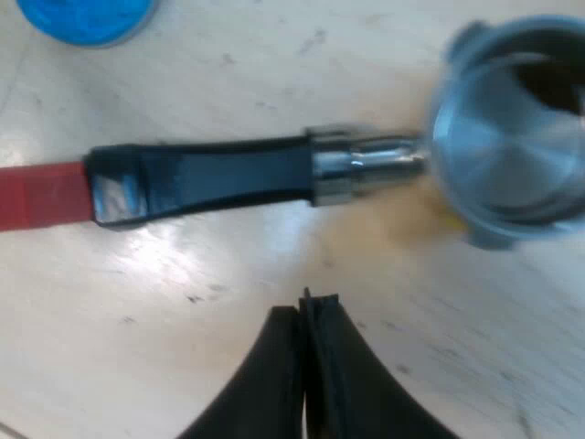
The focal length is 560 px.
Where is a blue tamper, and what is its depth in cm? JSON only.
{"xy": [86, 18], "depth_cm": 18.5}
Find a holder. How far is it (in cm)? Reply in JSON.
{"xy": [228, 174], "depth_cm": 17.5}
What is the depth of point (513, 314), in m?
0.19
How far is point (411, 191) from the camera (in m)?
0.19
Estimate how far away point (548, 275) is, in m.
0.19
